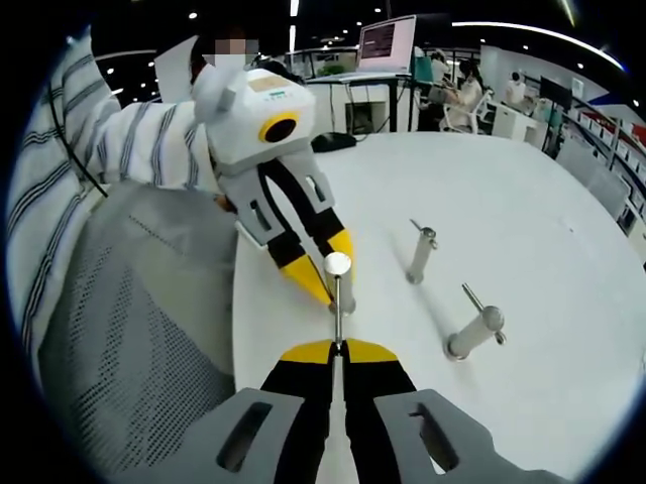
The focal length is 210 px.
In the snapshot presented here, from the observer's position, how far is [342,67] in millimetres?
2430

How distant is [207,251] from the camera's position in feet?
0.750

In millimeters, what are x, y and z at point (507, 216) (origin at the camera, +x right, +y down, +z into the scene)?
(280, -48, 260)

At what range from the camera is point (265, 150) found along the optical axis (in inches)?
5.24

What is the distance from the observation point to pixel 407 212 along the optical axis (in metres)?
0.279

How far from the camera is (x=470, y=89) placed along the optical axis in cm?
132.3

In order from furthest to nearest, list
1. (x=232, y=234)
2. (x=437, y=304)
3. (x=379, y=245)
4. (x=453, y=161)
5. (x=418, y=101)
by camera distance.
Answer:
(x=418, y=101)
(x=453, y=161)
(x=232, y=234)
(x=379, y=245)
(x=437, y=304)

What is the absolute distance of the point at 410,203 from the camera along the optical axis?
0.293 metres

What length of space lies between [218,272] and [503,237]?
1.243 feet

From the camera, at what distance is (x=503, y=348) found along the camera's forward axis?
137mm

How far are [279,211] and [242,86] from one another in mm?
97

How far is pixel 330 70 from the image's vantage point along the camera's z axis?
8.110 ft

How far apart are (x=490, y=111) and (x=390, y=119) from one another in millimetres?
3054

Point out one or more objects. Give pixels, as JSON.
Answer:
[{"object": "cotter pin", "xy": [337, 321]}]

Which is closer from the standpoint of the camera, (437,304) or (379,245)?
(437,304)

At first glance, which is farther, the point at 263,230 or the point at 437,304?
the point at 437,304

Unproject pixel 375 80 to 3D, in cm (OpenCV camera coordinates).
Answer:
(12.6, -49.9, 49.0)

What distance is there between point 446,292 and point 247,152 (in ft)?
0.694
